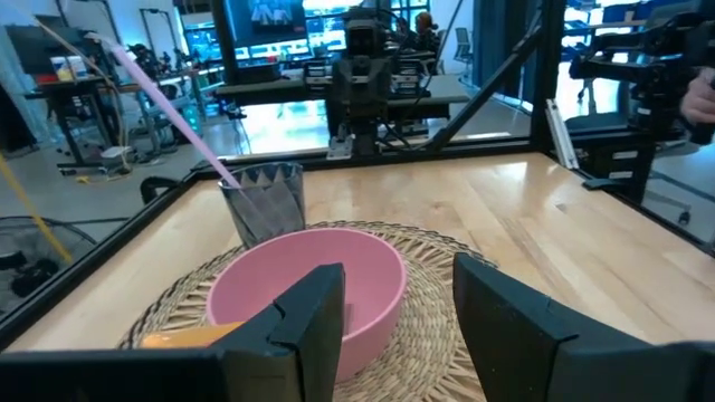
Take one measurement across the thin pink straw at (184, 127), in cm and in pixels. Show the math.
Physical size ~ 14.9 cm
Edge pixels: (113, 46), (237, 188)
Size in the image = sqrt((237 - 113)**2 + (188 - 46)**2) = 189 px
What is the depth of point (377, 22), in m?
0.56
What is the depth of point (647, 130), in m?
0.72
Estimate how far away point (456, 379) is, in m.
0.26
